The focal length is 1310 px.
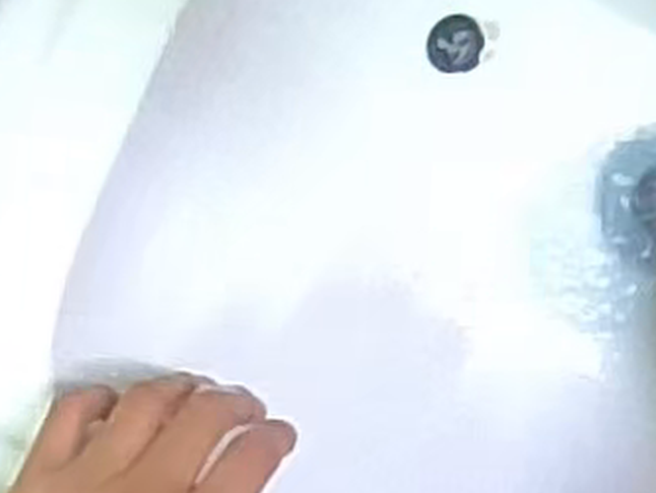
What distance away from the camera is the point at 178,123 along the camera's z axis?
20.88 inches

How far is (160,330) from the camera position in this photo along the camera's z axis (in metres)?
0.55

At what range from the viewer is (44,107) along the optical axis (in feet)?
1.60

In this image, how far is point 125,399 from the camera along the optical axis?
480mm

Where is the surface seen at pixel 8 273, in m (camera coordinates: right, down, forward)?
(-0.122, 0.010, 0.494)

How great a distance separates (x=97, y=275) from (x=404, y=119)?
0.17m

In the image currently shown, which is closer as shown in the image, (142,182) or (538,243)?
(142,182)

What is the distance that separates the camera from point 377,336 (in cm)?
61.2

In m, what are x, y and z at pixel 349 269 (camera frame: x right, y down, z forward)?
(0.010, 0.010, 0.604)

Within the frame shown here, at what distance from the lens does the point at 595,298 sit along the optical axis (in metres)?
0.64

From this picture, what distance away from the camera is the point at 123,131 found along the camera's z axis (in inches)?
19.79

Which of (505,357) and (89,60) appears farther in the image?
(505,357)

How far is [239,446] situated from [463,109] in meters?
0.21

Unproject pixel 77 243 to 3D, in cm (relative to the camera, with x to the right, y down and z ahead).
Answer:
(-9.7, -0.1, 50.4)

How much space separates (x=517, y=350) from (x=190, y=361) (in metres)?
0.17

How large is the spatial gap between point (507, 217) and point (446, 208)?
3.2 centimetres

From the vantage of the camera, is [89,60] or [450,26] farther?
[450,26]

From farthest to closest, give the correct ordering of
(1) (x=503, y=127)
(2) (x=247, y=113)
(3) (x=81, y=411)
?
(1) (x=503, y=127)
(2) (x=247, y=113)
(3) (x=81, y=411)

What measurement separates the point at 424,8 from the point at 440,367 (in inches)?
6.57

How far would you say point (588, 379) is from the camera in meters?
0.64

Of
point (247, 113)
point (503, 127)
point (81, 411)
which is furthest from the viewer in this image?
point (503, 127)

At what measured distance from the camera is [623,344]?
2.100ft

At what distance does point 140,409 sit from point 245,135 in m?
0.14
